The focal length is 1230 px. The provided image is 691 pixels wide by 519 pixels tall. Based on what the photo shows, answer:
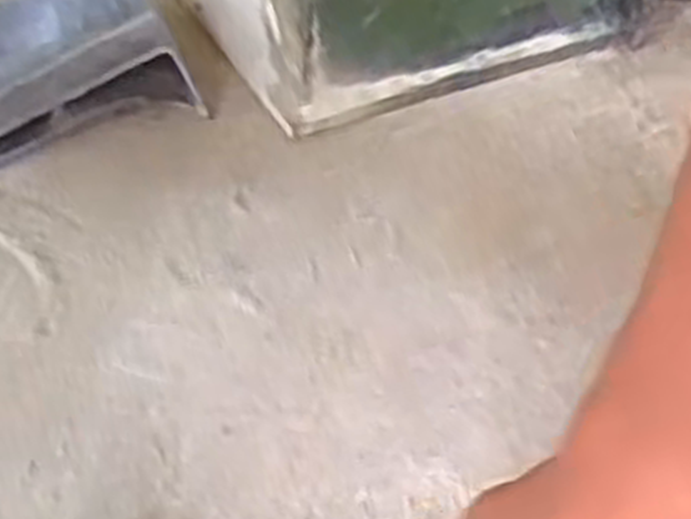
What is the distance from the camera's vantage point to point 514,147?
645mm

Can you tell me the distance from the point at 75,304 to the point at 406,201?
169 millimetres

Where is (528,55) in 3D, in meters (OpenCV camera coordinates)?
(0.101, -0.113, 0.686)

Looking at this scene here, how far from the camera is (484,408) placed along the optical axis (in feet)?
1.739

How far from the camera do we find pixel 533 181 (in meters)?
0.635

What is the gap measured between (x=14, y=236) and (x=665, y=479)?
37.3cm

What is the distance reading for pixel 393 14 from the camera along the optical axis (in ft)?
2.055

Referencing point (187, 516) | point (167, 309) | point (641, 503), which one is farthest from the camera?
point (167, 309)

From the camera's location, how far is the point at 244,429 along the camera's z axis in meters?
0.534

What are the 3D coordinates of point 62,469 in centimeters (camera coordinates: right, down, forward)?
(-12.1, 9.0, 52.4)

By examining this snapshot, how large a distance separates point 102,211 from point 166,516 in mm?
169

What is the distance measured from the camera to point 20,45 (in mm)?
632

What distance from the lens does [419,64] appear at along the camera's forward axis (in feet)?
2.151

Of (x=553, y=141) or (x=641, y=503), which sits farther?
(x=553, y=141)

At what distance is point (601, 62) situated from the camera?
0.696 m

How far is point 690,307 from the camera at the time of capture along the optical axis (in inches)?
12.73

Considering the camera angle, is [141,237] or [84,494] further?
[141,237]

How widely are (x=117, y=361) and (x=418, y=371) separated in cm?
13.5

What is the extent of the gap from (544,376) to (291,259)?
13.2 cm

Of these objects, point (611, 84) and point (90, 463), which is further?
point (611, 84)

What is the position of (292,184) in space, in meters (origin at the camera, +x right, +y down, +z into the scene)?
(-0.026, -0.037, 0.614)

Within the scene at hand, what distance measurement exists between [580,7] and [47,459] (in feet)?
1.237

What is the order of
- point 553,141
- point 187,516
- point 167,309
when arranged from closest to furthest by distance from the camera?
point 187,516, point 167,309, point 553,141
